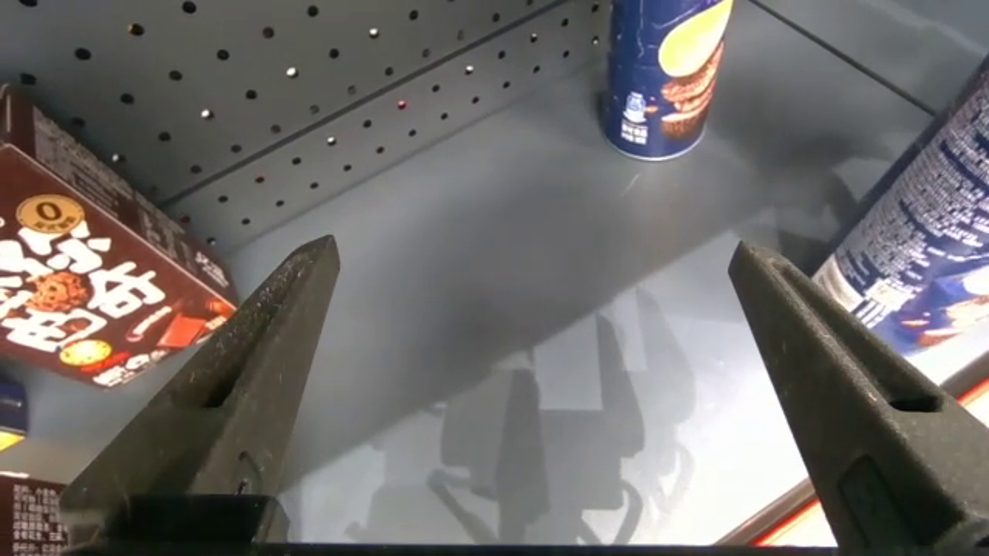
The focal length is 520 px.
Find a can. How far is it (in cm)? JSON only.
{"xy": [668, 31], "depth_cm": 24.0}
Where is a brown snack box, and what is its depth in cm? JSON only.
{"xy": [33, 496], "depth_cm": 13.5}
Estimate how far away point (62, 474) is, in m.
0.27
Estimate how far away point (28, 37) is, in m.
0.20
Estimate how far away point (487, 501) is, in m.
0.24
